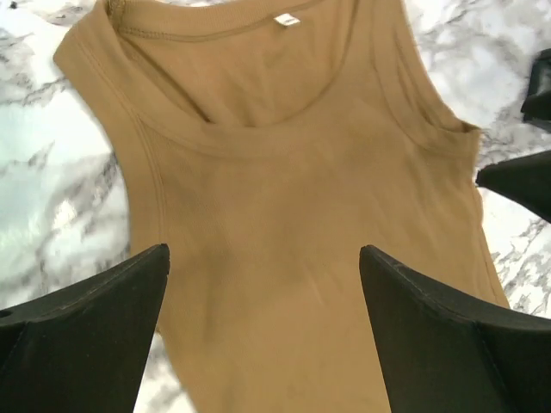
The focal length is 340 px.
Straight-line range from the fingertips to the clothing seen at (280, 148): 13.0 cm.
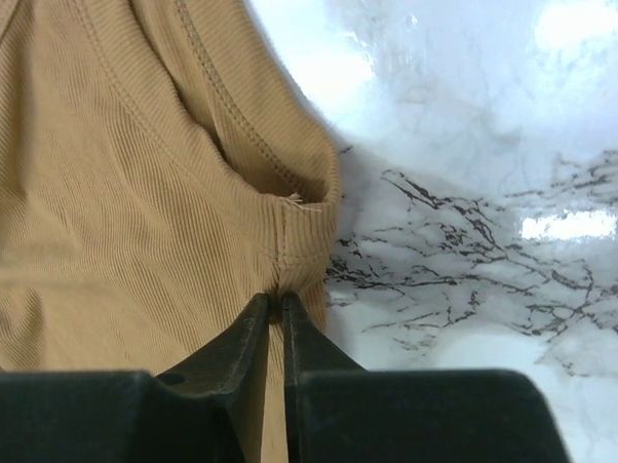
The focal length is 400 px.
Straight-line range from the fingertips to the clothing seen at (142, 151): 7.9 cm.
